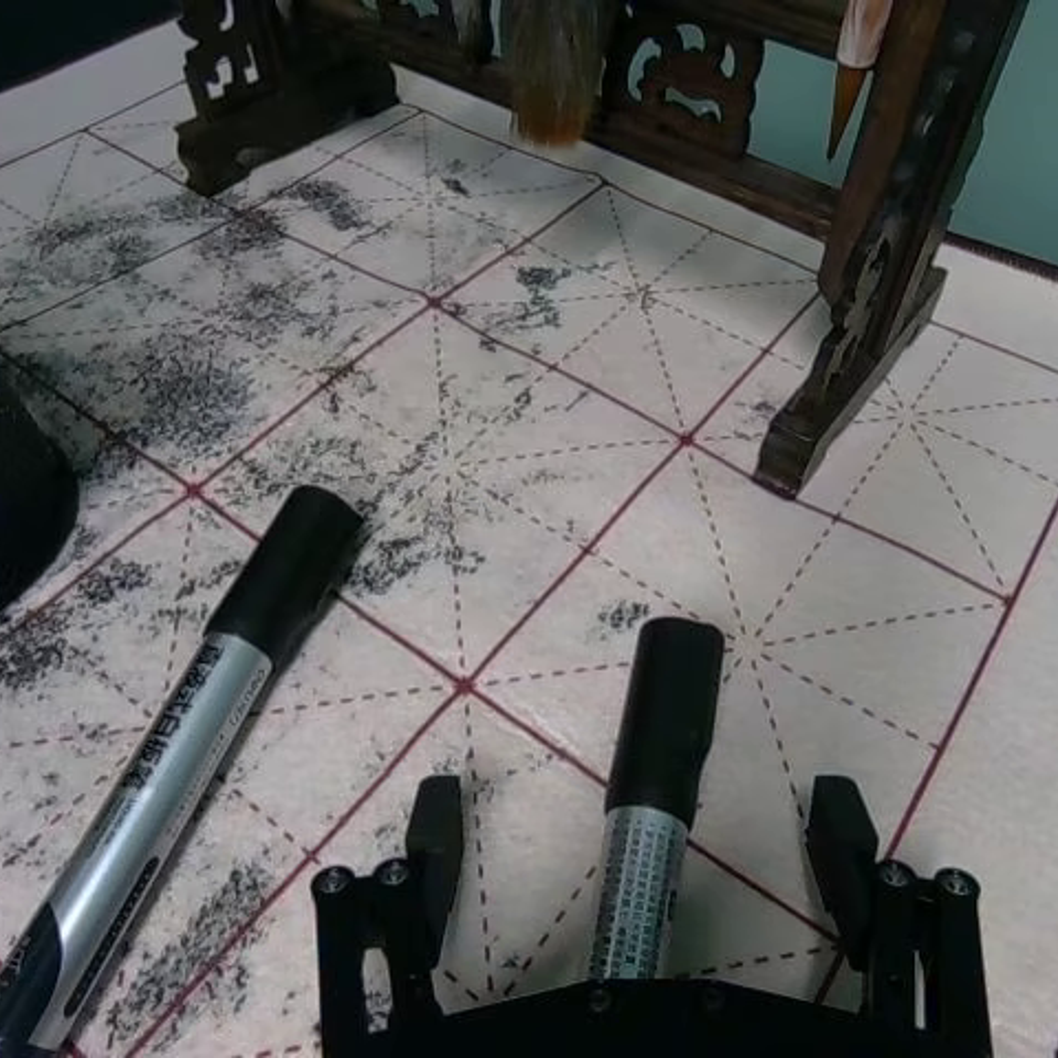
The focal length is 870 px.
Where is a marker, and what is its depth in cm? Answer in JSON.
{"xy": [276, 600], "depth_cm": 20.2}
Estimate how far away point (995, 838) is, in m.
0.186
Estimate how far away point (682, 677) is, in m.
0.189
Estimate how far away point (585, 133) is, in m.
0.260
